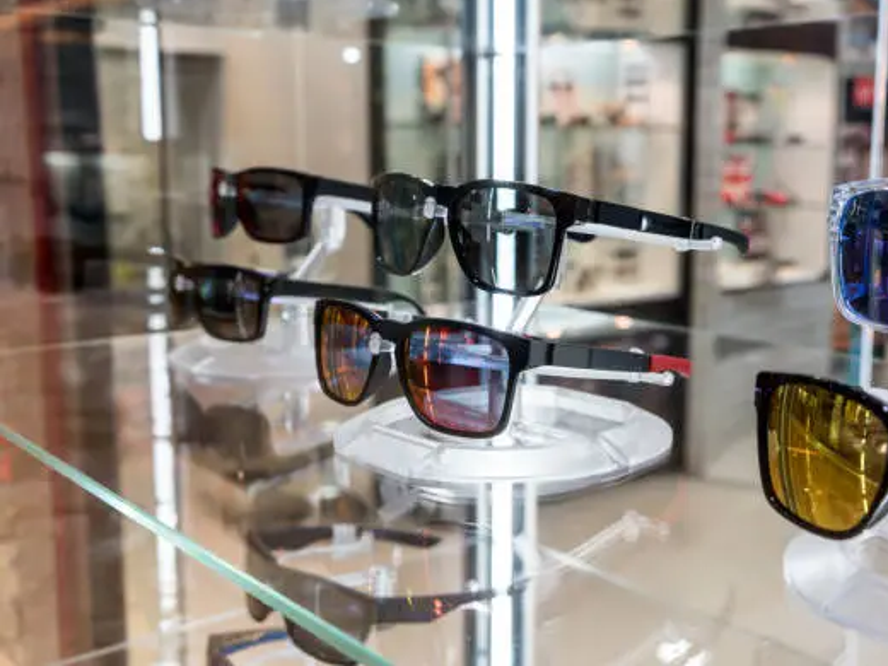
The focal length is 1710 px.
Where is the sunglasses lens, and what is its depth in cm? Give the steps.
Pixel: (825, 456)
Edge pixels: (798, 385), (851, 530)
Apparent size = sqrt((851 - 798)^2 + (530 - 385)^2) = 154 px
Physical size: about 4.7 cm
Distance = focal length * physical size / apparent size = 1710 * 4.7 / 154 = 52.2 cm
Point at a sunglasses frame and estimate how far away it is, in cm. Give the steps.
Pixel: (564, 224)
Edge pixels: (373, 217), (745, 238)
Apparent size = sqrt((745 - 373)^2 + (238 - 217)^2) = 373 px
Physical size: about 14.0 cm
Distance = focal length * physical size / apparent size = 1710 * 14.0 / 373 = 64.2 cm
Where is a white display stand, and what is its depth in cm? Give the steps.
Pixel: (519, 453)
Edge pixels: (335, 449), (670, 439)
Apparent size = sqrt((670 - 335)^2 + (449 - 439)^2) = 335 px
Physical size: about 12.6 cm
Distance = focal length * physical size / apparent size = 1710 * 12.6 / 335 = 64.3 cm
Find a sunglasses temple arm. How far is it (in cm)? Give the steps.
Pixel: (658, 229)
Edge pixels: (572, 226), (747, 243)
Apparent size = sqrt((747 - 572)^2 + (243 - 226)^2) = 176 px
Physical size: about 6.6 cm
Distance = focal length * physical size / apparent size = 1710 * 6.6 / 176 = 64.1 cm
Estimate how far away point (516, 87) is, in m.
0.90
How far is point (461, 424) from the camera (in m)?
0.63
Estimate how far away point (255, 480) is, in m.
0.64
